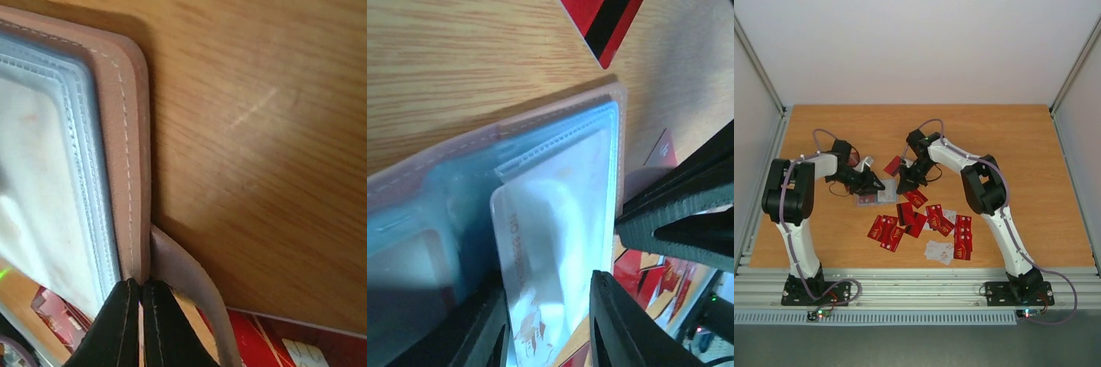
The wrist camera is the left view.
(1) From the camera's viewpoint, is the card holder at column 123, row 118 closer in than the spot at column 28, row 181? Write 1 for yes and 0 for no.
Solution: 1
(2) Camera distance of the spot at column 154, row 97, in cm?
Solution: About 6.1 centimeters.
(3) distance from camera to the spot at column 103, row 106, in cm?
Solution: That's 6.5 centimeters.
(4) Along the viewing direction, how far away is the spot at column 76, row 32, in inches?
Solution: 2.3 inches, roughly.
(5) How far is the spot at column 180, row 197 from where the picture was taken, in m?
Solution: Its depth is about 0.073 meters.
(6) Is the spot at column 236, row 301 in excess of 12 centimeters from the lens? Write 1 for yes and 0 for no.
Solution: 0
